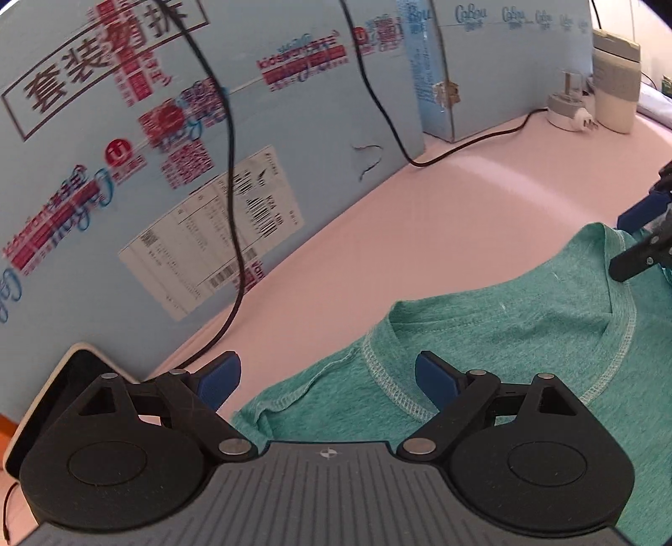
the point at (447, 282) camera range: 0.200 m
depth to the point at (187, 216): 0.189 m
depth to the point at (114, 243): 0.162 m
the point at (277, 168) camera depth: 0.215 m
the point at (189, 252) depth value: 0.201 m
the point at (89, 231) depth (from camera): 0.147 m
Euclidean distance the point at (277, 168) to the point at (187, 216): 0.073 m
